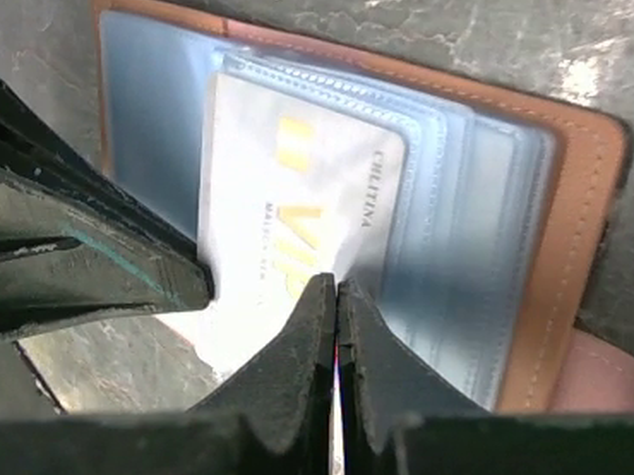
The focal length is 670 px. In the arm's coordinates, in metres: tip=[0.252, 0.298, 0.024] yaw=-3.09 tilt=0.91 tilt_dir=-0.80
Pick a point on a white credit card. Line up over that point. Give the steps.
White credit card: at (300, 184)
Spot straight below the gripper: (377, 272)
Gap right in the picture: about -0.013 m
Gap up in the picture: about 0.022 m
Picture right, in the arm's axes = (cos(yaw), sin(yaw)) = (cos(-3.09), sin(-3.09)) = (-0.999, -0.052)
Picture up, in the arm's axes = (-sin(yaw), cos(yaw)) = (0.052, -0.999)
Move = gap right * picture right + gap up * picture up = -0.013 * (-0.999, -0.052) + 0.022 * (0.052, -0.999) = (0.014, -0.021) m
Target = tip + move = (0.252, 0.298) + (0.014, -0.021) = (0.266, 0.277) m
Length of the move = sqrt(0.014^2 + (-0.021)^2) = 0.025 m
Lined up before the move (within 0.02 m)? 0.025 >= 0.02, so no
